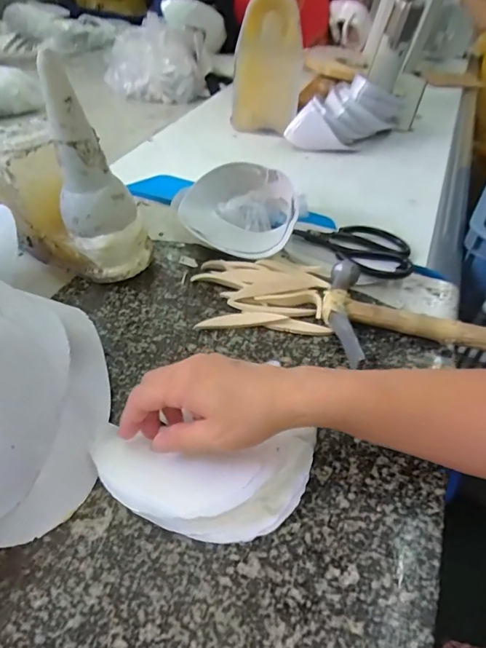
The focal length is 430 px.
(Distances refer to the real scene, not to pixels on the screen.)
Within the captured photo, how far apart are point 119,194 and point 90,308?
11.3 cm

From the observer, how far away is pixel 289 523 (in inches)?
11.31

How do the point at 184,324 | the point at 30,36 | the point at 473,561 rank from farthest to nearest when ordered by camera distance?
the point at 30,36
the point at 473,561
the point at 184,324

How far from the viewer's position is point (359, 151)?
75.8cm

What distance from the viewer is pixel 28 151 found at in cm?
41.0

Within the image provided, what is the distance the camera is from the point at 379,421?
273mm

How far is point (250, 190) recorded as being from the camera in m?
0.530

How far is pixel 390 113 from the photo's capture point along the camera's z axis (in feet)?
2.575

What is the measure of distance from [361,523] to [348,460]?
46 mm

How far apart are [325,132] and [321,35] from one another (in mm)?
694

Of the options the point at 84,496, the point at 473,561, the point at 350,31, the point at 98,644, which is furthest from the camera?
the point at 350,31

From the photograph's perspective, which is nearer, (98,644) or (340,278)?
(98,644)

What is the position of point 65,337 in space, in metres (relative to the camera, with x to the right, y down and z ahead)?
(-0.126, 0.010, 0.306)

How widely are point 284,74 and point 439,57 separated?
83.2cm

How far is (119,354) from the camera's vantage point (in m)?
0.382

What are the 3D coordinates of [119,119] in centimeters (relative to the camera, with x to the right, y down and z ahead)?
(-23.7, -39.3, 82.8)

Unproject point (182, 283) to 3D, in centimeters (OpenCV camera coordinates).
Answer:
(-6.4, -4.2, 45.3)

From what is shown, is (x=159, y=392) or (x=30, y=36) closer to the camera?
(x=159, y=392)

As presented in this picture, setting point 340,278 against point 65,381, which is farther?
point 340,278

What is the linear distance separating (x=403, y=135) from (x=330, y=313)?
0.601 metres

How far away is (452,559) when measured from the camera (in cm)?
94.7

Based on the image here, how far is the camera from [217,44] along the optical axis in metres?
1.044
